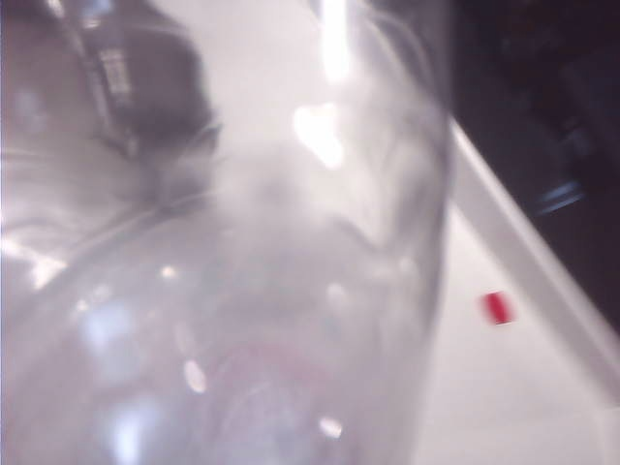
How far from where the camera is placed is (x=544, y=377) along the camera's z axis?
540 mm

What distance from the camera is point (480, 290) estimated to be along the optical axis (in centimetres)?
50.3

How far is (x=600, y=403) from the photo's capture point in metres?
0.629

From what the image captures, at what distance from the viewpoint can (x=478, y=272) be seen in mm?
519
